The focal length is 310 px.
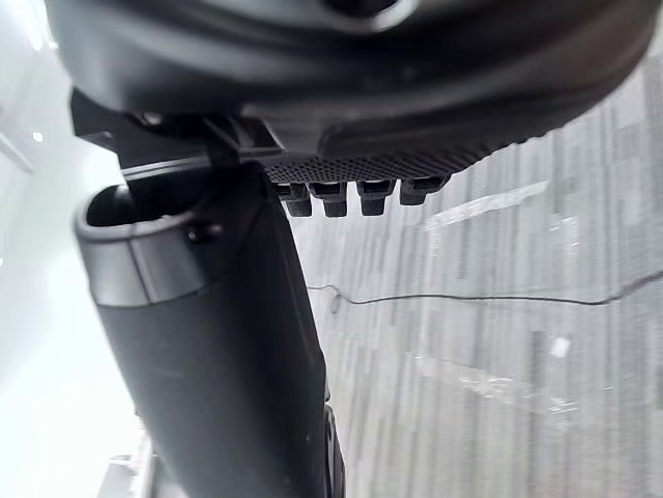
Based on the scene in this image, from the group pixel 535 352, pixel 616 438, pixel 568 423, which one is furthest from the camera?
pixel 535 352

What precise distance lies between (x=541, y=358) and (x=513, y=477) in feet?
0.892

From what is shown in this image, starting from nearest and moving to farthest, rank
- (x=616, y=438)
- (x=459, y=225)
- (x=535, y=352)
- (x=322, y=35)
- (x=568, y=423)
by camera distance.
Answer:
1. (x=322, y=35)
2. (x=616, y=438)
3. (x=568, y=423)
4. (x=535, y=352)
5. (x=459, y=225)

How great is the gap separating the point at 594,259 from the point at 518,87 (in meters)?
0.799

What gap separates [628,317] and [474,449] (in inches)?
18.56

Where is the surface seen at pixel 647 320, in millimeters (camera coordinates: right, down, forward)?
(559, 121, 558)

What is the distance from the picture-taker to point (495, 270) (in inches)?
34.01

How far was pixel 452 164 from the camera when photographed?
0.074 m

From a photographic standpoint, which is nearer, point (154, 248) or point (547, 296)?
point (154, 248)

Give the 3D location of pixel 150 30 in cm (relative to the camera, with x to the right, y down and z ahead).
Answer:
(-2.4, -2.8, 4.0)

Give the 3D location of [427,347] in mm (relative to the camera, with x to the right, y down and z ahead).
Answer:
(289, 303, 1012)

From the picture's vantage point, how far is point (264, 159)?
64 millimetres

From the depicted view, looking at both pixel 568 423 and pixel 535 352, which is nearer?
pixel 568 423

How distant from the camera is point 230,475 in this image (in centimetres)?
6.3

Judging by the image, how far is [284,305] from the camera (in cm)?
6.4

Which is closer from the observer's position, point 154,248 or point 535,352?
point 154,248

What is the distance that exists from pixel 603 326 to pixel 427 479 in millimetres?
633

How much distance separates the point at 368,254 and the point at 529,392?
88.1cm

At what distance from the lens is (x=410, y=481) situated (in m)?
0.939

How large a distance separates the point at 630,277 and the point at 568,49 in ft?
2.530

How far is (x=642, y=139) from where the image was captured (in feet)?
2.075

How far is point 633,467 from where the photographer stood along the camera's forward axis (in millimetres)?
520

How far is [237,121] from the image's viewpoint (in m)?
0.053
